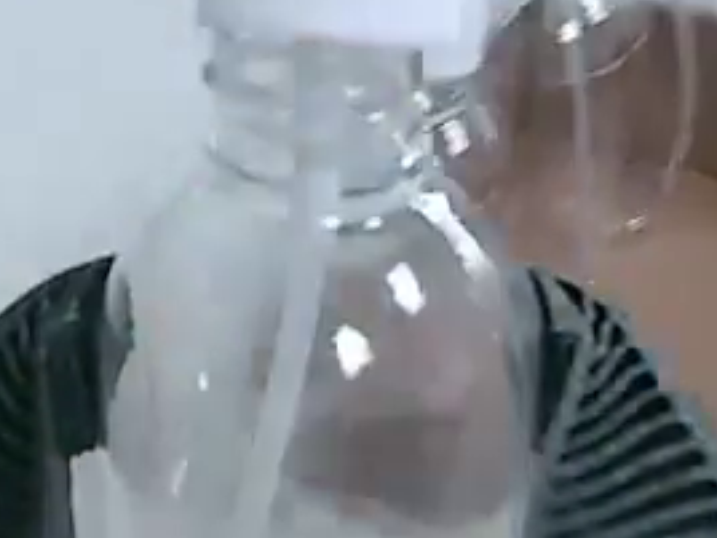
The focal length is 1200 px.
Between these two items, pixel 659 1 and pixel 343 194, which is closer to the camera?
pixel 343 194

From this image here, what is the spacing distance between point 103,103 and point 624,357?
309 mm

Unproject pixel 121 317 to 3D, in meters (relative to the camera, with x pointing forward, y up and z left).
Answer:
(0.118, -0.005, 0.023)

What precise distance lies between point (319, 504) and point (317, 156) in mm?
36

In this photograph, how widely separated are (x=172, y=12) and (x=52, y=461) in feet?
1.16

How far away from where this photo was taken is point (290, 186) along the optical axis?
10.7 cm

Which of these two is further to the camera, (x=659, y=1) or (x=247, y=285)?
(x=659, y=1)

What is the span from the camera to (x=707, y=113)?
34.5 cm

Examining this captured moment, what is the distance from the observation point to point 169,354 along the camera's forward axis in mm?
115

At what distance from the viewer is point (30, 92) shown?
1.314ft

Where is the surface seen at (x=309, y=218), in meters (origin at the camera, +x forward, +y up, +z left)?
(0.107, 0.005, 0.004)

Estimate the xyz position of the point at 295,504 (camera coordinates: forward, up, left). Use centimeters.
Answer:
(11.9, -2.2, 0.6)

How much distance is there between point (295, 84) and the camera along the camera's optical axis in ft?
0.33

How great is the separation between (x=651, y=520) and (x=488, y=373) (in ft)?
0.09

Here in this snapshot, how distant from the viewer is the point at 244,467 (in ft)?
0.38

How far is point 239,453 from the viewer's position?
116 millimetres

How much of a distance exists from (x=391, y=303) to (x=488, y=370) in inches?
0.54

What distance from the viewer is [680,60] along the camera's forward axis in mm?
322

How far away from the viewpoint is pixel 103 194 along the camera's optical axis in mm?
364
